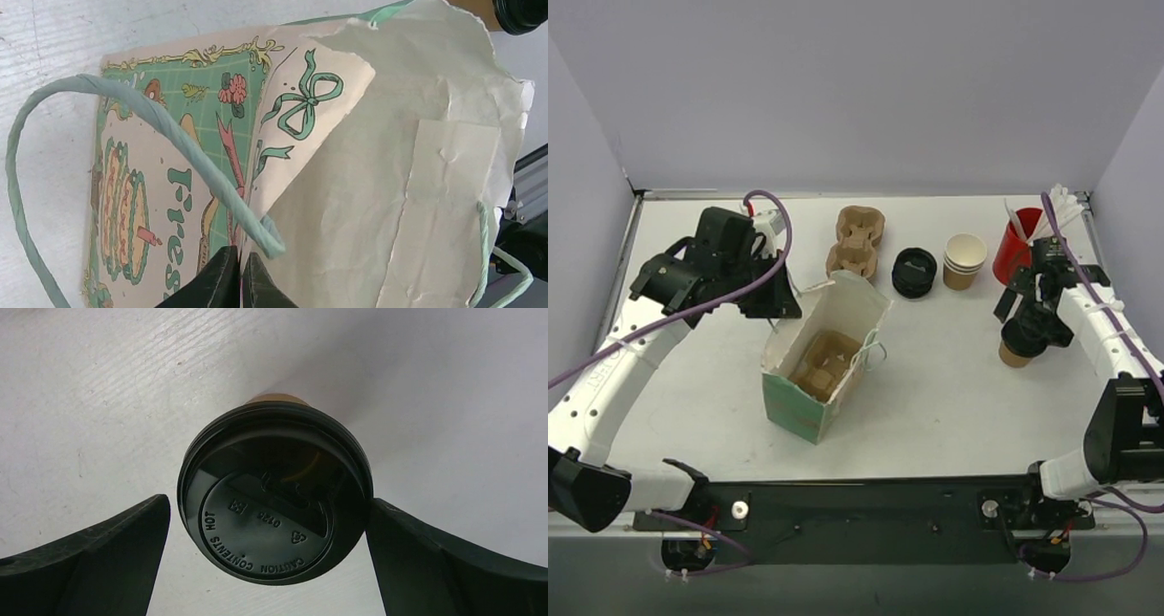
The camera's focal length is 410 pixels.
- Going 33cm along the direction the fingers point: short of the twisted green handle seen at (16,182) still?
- No.
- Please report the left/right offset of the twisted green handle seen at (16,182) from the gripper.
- The off-center distance of the twisted green handle seen at (16,182) from the gripper centerline is 18.6cm left.
